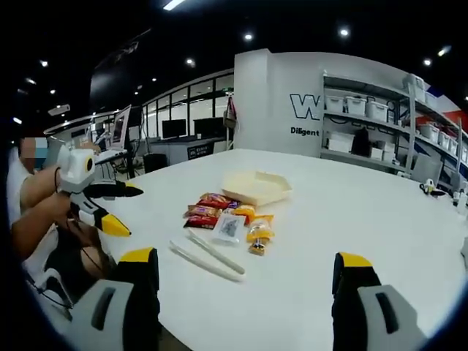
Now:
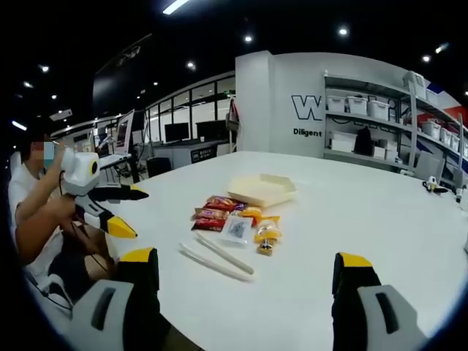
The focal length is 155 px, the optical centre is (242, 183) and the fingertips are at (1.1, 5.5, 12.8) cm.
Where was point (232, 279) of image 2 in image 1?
[223, 279]
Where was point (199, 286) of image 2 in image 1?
[189, 285]
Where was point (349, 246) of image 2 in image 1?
[344, 246]
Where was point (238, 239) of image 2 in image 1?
[230, 238]
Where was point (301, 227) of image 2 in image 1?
[295, 227]
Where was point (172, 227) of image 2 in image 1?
[165, 224]
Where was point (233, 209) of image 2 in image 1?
[226, 207]
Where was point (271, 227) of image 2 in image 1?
[264, 225]
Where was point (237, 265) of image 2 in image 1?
[228, 264]
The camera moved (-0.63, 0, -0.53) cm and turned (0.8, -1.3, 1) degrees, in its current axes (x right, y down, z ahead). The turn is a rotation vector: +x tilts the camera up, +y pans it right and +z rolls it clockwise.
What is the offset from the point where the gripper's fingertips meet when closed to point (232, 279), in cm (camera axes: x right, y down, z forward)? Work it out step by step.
Match in image 1: (223, 279)
Lens distortion: too large to triangulate
Estimated depth ≈ 19.6 cm
Right of the camera ≈ -1.5 cm
Down from the camera ≈ 14.2 cm
Offset = (right, down, depth) - fingertips = (-1.5, 14.2, 19.6) - (1.1, 5.5, 12.8) = (-2.6, 8.7, 6.8) cm
If I closed now, would that point be between the fingertips? no
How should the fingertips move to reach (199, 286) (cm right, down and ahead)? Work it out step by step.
Match in image 1: (189, 285)
Lens distortion: too large to triangulate
Estimated depth ≈ 18.1 cm
Right of the camera ≈ -6.3 cm
Down from the camera ≈ 14.8 cm
Offset = (right, down, depth) - fingertips = (-6.3, 14.8, 18.1) - (1.1, 5.5, 12.8) = (-7.4, 9.3, 5.3) cm
If I closed now, would that point be between the fingertips? no
